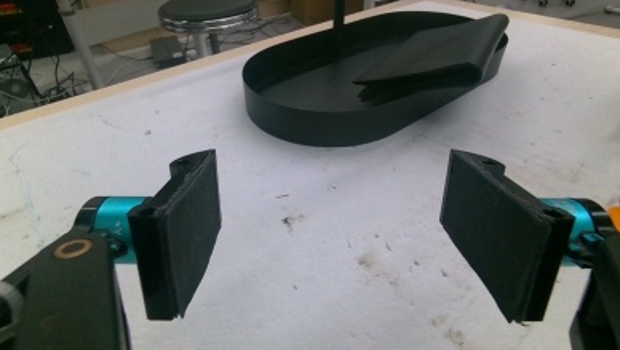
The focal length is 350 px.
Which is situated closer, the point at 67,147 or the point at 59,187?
the point at 59,187

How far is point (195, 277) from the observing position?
88 mm

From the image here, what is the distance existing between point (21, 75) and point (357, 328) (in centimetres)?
159.5

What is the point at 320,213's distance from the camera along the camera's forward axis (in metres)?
0.209

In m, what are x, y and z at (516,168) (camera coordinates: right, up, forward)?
(0.141, 0.004, 0.239)

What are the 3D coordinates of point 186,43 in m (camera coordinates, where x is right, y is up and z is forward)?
(-0.748, 0.792, 2.055)

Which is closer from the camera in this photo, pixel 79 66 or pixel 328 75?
pixel 328 75

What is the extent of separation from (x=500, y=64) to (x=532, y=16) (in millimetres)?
279

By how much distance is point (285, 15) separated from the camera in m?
2.698

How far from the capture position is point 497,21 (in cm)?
33.8

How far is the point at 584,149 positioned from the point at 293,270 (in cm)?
23.1

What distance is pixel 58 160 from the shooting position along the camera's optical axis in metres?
0.255

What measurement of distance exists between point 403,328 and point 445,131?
0.170 meters

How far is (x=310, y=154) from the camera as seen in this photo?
256 mm

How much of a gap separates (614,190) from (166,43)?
2.306m

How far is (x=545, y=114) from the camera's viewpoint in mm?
293

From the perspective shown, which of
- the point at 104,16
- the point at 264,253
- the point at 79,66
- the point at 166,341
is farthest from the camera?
the point at 79,66

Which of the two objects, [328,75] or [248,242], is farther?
[328,75]

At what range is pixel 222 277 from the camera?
176 millimetres

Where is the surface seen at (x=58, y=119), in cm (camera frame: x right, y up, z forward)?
(-22.6, 5.0, 30.3)

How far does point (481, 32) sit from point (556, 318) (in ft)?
0.808

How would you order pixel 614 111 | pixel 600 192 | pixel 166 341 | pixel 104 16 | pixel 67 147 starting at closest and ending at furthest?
1. pixel 166 341
2. pixel 600 192
3. pixel 67 147
4. pixel 614 111
5. pixel 104 16

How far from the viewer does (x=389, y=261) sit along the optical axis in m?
0.183
